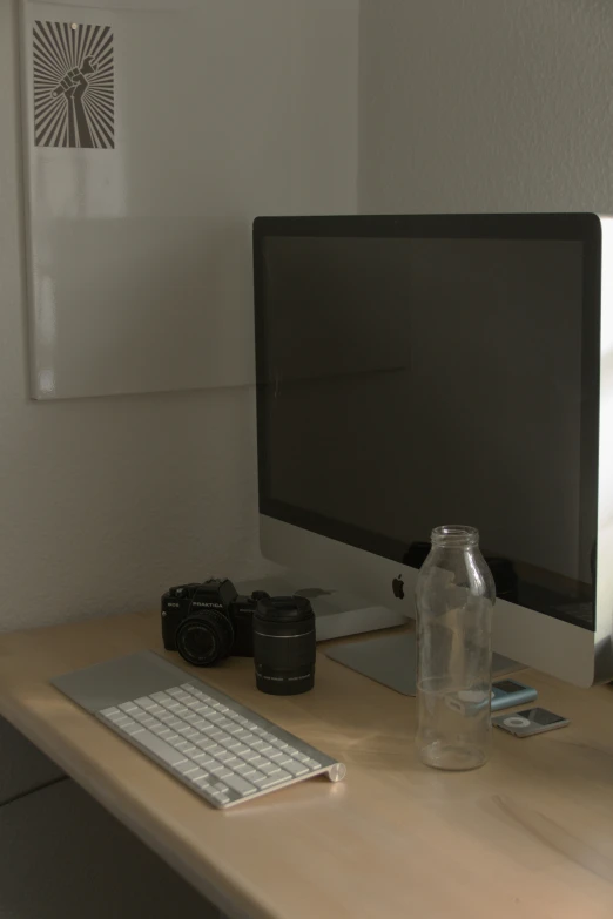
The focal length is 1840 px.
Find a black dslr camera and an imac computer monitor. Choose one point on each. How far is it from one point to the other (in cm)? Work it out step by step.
Black dslr camera: pixel (208, 621), depth: about 183.6 cm
Imac computer monitor: pixel (444, 411), depth: about 172.6 cm
Difference across the image: about 30.7 cm
Depth difference = 183.6 - 172.6 = 11.0 cm
Total distance = sqrt(difference across the image^2 + depth difference^2) = sqrt(30.7^2 + 11.0^2) = 32.6 cm
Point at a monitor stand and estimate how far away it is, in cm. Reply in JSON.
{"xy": [395, 660], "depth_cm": 186.1}
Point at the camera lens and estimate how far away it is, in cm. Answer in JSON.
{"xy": [284, 646], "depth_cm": 175.1}
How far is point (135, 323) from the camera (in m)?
2.008
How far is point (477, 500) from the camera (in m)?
1.699
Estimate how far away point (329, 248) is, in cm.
185.8
